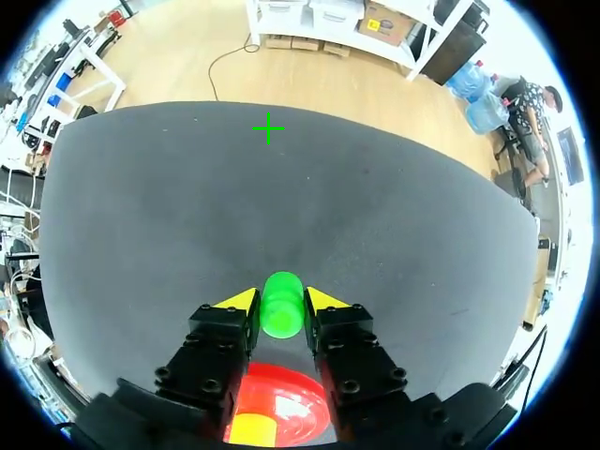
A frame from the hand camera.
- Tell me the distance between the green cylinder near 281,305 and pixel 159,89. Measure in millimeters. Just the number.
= 1559
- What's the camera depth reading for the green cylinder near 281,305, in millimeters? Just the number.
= 100
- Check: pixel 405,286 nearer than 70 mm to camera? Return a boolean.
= false
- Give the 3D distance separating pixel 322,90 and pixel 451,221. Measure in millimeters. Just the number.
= 1015
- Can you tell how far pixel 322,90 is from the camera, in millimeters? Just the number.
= 898
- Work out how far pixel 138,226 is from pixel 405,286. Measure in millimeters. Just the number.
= 265
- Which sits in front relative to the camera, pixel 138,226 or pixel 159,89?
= pixel 138,226
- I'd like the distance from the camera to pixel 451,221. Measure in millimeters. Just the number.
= 160
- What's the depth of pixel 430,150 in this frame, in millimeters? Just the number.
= 163
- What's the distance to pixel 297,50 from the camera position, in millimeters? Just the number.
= 915
